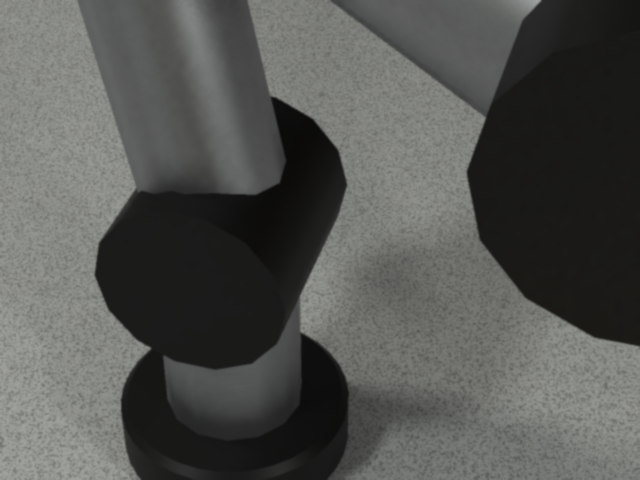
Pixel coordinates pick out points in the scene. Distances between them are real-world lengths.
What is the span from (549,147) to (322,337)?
52.3cm

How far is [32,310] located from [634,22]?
24.28 inches

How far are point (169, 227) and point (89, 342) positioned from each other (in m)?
0.24

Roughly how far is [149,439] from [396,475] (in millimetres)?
138

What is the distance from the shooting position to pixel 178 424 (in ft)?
2.45

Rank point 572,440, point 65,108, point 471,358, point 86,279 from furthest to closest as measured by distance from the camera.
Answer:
1. point 65,108
2. point 86,279
3. point 471,358
4. point 572,440

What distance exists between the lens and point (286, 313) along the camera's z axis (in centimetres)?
64.9

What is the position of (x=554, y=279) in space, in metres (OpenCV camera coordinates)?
(0.061, 0.010, 0.362)

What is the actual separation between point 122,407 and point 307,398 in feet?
0.33

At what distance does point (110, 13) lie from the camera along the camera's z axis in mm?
589

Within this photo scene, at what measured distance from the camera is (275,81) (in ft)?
3.53

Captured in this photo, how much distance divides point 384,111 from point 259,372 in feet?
1.25

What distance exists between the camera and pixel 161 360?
2.576ft

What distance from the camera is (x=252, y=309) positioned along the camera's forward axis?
2.129 ft

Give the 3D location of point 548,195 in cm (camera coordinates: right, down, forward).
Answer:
(5.7, -1.1, 34.6)

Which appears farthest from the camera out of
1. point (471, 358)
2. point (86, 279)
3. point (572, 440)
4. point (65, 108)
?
point (65, 108)

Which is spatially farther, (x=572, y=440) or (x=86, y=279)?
(x=86, y=279)

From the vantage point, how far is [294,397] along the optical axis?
74.9 centimetres

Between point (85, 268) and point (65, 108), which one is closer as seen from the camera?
point (85, 268)

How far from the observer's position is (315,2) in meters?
1.17

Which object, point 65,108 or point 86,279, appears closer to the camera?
point 86,279

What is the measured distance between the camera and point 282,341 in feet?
2.33

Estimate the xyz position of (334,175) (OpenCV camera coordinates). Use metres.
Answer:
(0.007, -0.033, 0.704)
